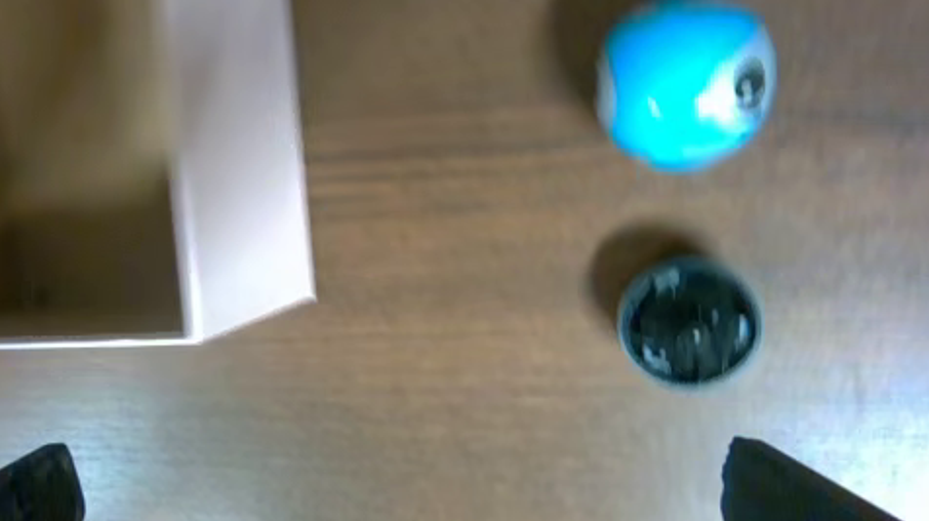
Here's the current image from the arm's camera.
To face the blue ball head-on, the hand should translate 99 mm right and 40 mm up.
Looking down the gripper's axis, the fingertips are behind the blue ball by 144 mm.
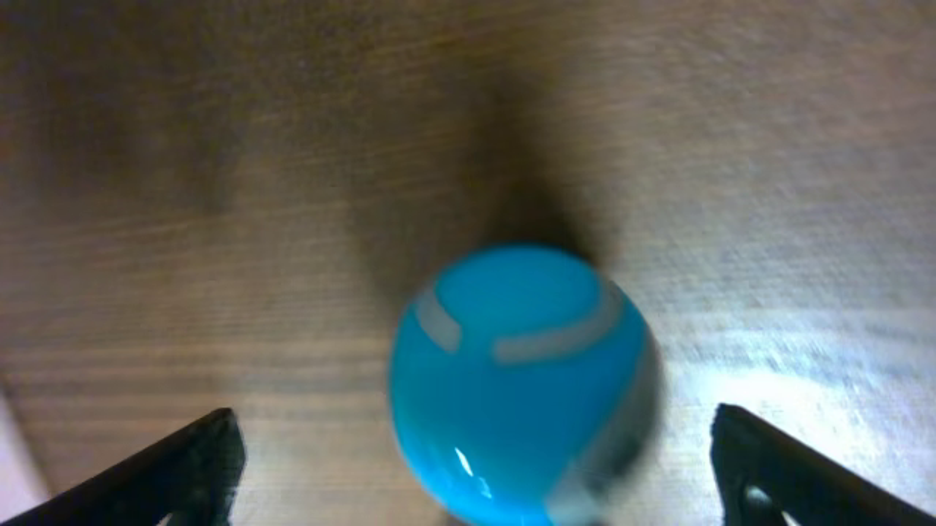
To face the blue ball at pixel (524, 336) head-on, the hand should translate 11 mm right and 23 mm up.
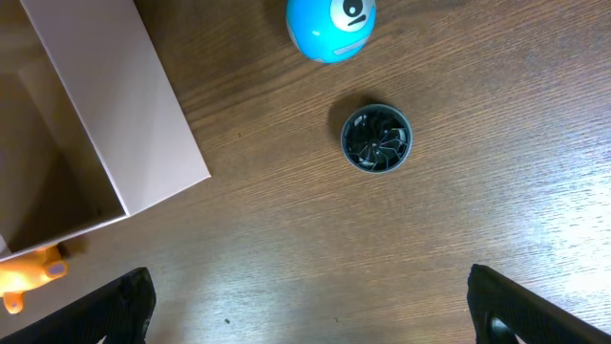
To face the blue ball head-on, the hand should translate 16 mm right and 74 mm up.
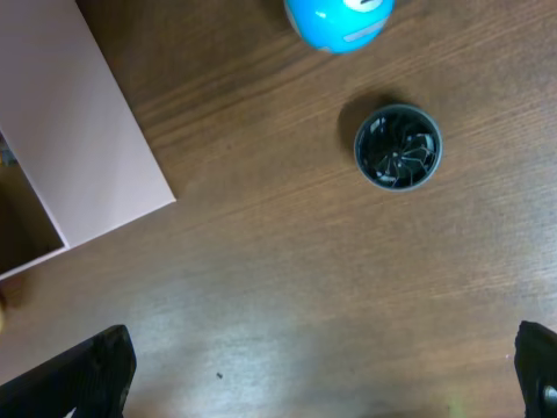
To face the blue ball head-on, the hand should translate 11 mm right and 76 mm up.
